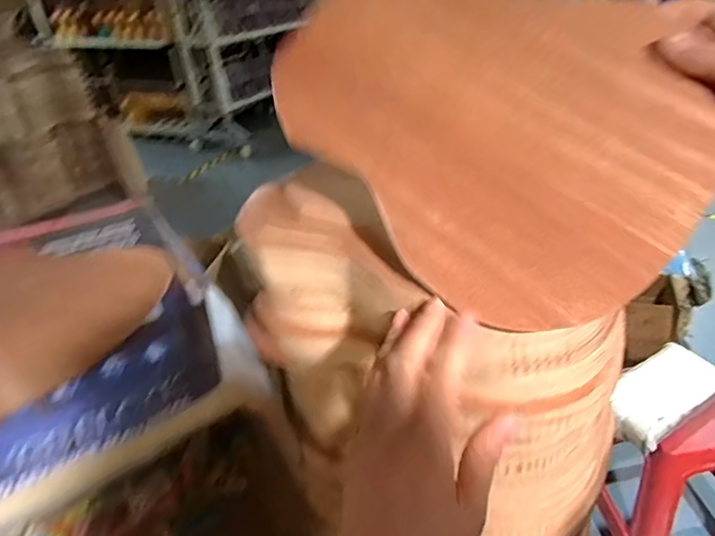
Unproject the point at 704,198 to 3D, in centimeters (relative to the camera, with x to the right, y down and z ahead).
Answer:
(21.1, -4.2, 28.6)

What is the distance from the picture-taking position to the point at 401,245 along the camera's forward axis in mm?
345

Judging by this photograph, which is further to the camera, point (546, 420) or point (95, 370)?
point (95, 370)

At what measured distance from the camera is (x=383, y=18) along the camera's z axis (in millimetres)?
386

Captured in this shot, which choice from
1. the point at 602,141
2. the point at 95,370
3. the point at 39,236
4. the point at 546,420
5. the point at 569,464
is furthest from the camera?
the point at 39,236

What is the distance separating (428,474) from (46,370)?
1.502ft

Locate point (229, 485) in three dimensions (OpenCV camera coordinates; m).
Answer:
(-0.175, 0.304, 0.801)

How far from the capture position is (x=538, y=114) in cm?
33.4

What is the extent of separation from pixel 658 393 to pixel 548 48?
1.118 metres

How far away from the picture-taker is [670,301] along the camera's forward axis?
1.821m

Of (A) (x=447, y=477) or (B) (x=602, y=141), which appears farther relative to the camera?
(B) (x=602, y=141)

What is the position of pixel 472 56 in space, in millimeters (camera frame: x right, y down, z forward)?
(84, -156, 358)

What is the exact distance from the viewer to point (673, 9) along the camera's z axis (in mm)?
331

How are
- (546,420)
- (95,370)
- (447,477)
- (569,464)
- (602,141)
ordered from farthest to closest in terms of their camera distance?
(95,370) → (569,464) → (546,420) → (602,141) → (447,477)

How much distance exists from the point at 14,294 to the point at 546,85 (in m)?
0.591

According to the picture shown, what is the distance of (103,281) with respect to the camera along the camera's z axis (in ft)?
2.157

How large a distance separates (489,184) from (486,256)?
2.01 inches

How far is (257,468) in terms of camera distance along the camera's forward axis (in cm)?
81.2

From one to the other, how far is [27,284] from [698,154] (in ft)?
2.191

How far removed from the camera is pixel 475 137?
345mm

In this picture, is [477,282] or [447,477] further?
[477,282]

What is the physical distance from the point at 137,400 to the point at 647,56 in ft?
1.760

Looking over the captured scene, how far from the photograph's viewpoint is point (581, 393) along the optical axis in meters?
0.377
